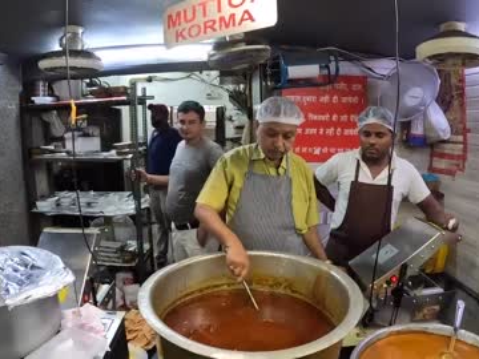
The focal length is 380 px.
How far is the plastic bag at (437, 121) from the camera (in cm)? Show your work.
Opposite edges: (432, 101), (440, 141)
Actual size ≈ 34.3 cm
Size in pixels = √((440 − 432)² + (141 − 101)²) = 41 px
Distance = focal length × actual size ÷ size in pixels = 380 × 34.3 ÷ 41 = 317.9 cm
